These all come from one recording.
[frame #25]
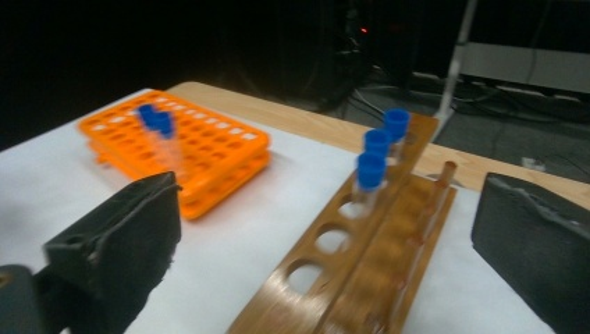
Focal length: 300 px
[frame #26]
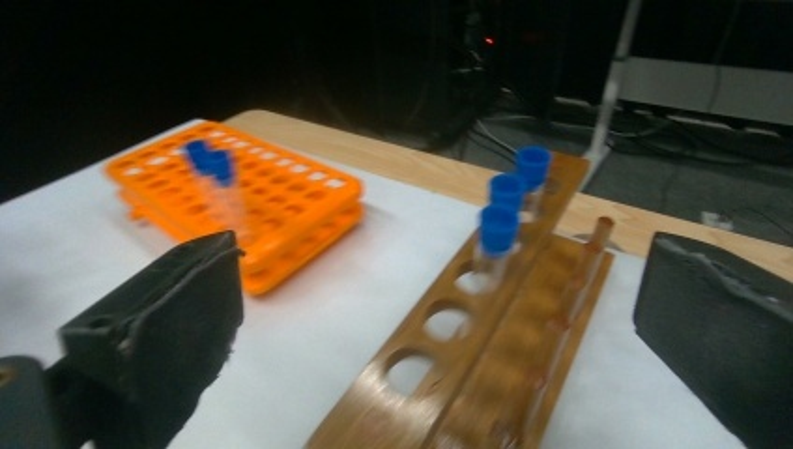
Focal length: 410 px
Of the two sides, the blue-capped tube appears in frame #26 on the right.
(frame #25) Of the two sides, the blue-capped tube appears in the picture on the right.
